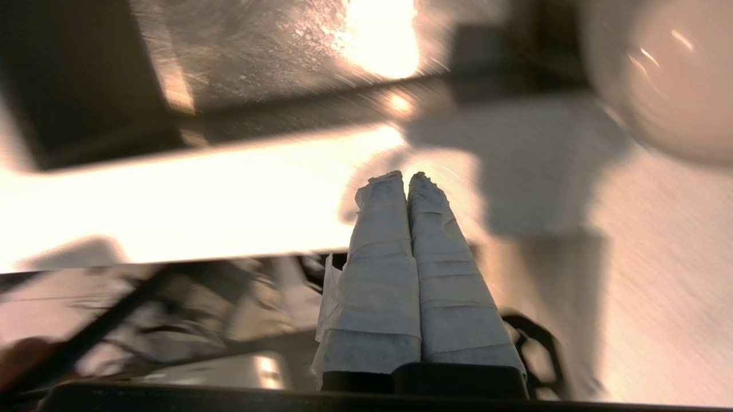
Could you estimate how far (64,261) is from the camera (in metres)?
0.352

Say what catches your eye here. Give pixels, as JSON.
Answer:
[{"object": "plate", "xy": [659, 75]}]
